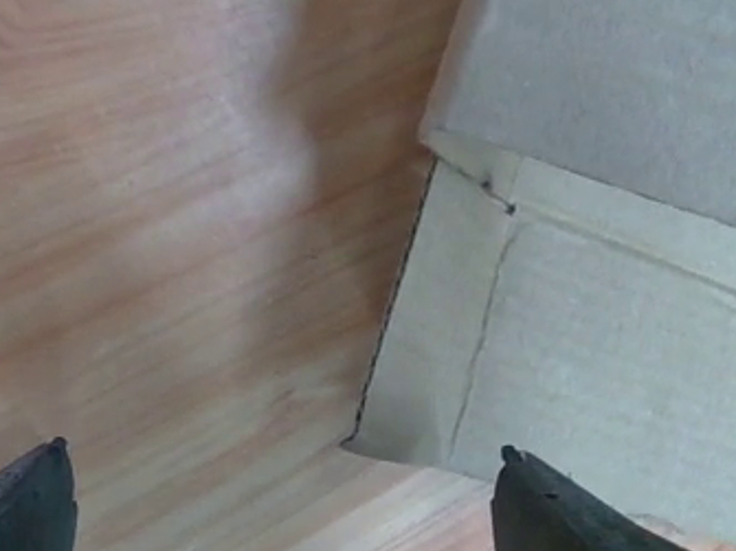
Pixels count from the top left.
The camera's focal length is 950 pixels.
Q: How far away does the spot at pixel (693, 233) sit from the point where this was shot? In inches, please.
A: I'd estimate 7.4 in.
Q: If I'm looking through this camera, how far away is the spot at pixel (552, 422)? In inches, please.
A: Its depth is about 7.3 in.
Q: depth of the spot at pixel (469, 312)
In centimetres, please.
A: 17.3 cm.
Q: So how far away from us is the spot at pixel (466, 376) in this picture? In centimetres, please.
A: Estimated at 17.6 cm.
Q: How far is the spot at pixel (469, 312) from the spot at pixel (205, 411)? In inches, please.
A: roughly 2.0 in
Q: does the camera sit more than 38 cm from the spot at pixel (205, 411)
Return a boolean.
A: False
